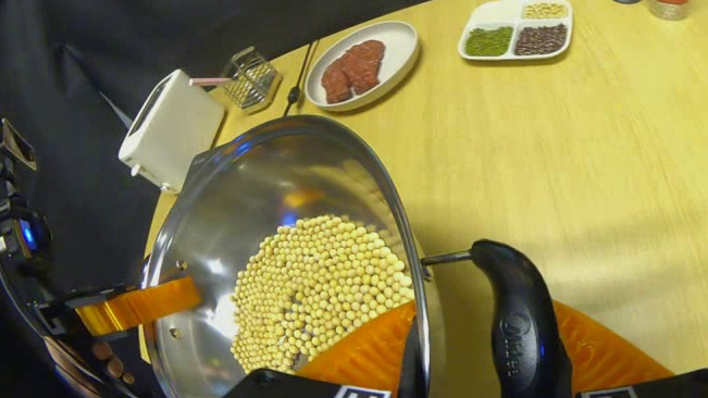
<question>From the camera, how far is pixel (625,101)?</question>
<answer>About 27.0 centimeters.</answer>
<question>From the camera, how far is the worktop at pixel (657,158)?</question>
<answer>About 22.9 centimeters.</answer>
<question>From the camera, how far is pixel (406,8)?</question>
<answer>About 61.0 centimeters.</answer>
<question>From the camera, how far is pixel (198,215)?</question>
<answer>About 28.6 centimeters.</answer>
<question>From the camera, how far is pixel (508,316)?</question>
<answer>About 9.1 centimeters.</answer>
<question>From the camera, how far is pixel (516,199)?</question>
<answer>About 30.3 centimeters.</answer>
